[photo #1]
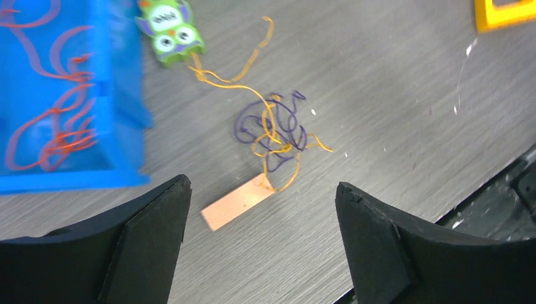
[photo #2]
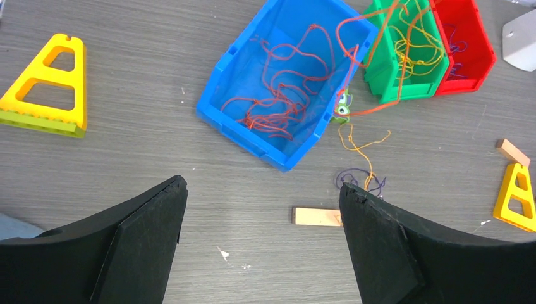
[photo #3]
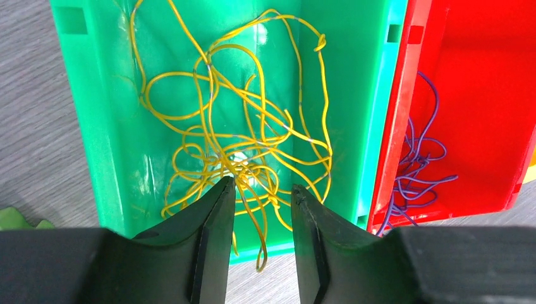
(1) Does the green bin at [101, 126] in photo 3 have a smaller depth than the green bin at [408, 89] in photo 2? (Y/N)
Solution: Y
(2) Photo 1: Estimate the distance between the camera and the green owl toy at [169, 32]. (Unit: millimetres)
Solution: 280
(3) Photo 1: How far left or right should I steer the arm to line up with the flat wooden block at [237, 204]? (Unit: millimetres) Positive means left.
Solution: +28
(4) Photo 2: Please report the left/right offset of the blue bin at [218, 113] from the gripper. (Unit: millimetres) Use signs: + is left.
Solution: +62
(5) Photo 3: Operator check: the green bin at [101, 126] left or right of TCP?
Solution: left
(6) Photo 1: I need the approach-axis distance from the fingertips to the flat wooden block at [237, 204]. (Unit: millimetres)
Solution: 58
